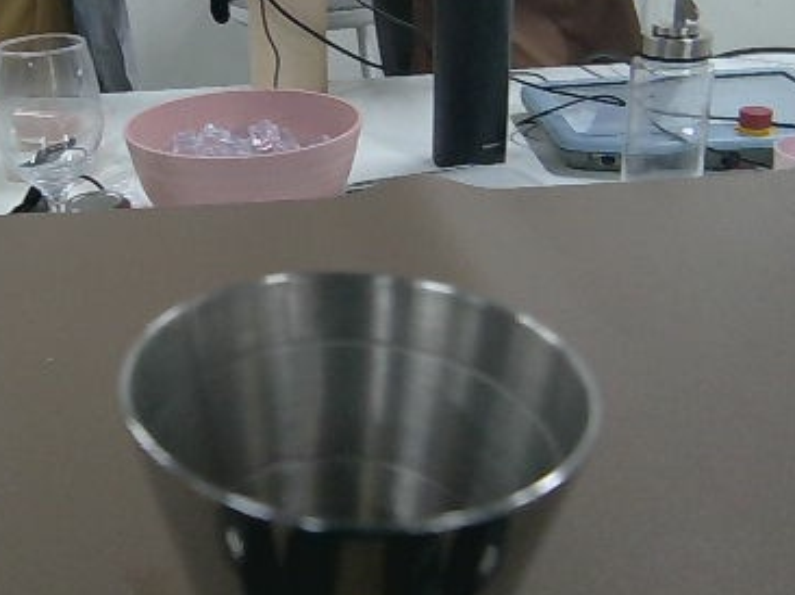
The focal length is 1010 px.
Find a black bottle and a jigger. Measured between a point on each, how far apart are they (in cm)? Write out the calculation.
Black bottle: pixel (468, 51), depth ~ 92.4 cm
Jigger: pixel (366, 441), depth ~ 24.5 cm
Gap in the image plane ~ 23.9 cm
Depth gap = 92.4 - 24.5 = 67.9 cm
Straight-line distance = sqrt(gap in the image plane**2 + depth gap**2) = sqrt(23.9**2 + 67.9**2) = 72.0 cm
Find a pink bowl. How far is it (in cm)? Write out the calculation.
Location: (303, 172)
Edges: (129, 151), (357, 140)
Apparent size = sqrt((357 - 129)**2 + (151 - 140)**2) = 228 px
Actual size ~ 17.7 cm
Depth = focal length * actual size / apparent size = 1010 * 17.7 / 228 = 78.4 cm
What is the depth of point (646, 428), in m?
0.39
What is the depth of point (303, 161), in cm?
74.6
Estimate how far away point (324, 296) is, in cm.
25.1
